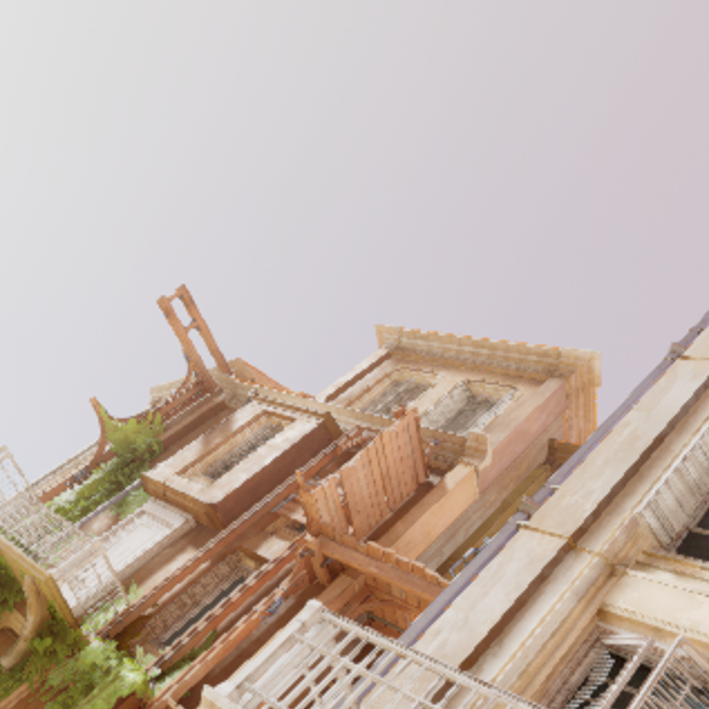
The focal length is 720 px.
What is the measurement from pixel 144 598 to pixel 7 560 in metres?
2.92

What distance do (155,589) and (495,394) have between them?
9.61 meters

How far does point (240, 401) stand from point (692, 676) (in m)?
15.5

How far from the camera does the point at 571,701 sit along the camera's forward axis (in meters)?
6.07

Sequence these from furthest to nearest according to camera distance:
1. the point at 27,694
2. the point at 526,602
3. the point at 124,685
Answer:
the point at 27,694 > the point at 124,685 > the point at 526,602

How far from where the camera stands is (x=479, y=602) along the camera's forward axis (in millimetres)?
6882

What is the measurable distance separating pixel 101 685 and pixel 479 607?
24.6 feet

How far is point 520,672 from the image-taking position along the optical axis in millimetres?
6250

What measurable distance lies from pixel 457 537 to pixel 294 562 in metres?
3.76

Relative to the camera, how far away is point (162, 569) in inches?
569

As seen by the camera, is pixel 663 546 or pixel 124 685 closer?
pixel 663 546

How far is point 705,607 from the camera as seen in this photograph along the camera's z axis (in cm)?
661

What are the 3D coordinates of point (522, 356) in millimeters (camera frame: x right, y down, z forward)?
(3997, 237, 18843)

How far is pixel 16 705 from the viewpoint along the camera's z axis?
11.5 meters

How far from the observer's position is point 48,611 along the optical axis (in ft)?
40.5

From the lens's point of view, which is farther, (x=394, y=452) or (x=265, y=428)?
(x=265, y=428)

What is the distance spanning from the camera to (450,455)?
631 inches

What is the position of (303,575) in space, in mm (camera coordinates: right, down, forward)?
(-985, 4229, 13076)

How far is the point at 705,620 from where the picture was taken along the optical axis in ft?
21.2

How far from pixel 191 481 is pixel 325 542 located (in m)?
4.71

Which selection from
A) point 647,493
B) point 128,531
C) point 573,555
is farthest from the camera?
point 128,531

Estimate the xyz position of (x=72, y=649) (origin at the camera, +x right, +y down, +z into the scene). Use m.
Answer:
(-5.27, 5.56, 12.16)

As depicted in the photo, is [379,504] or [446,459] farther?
[446,459]
